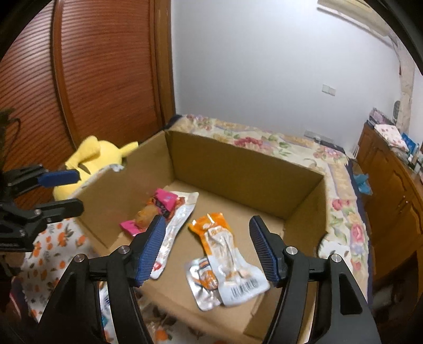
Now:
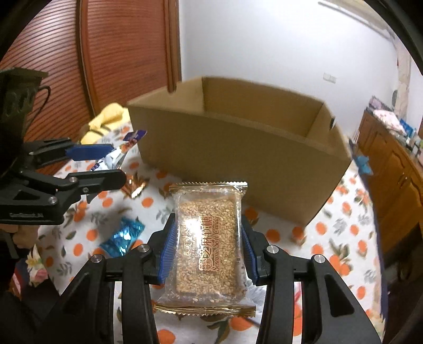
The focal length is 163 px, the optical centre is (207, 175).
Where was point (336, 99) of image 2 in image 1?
[335, 112]
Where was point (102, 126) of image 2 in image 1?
[79, 165]
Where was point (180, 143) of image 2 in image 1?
hidden
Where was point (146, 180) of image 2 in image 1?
hidden
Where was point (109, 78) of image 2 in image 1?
[88, 106]
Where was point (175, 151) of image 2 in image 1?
hidden
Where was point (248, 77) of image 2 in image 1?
[242, 91]
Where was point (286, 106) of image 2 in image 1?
[271, 177]
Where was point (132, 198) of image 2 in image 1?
hidden
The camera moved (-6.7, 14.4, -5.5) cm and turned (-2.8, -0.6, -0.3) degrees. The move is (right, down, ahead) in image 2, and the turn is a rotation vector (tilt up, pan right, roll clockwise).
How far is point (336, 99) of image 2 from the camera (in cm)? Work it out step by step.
Match in image 1: (335, 112)
Lens distortion: too large to triangulate
Depth by eye: about 133.5 cm
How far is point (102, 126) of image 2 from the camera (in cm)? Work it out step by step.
Match in image 1: (79, 165)
Lens distortion: too large to triangulate
Depth by eye: about 57.9 cm
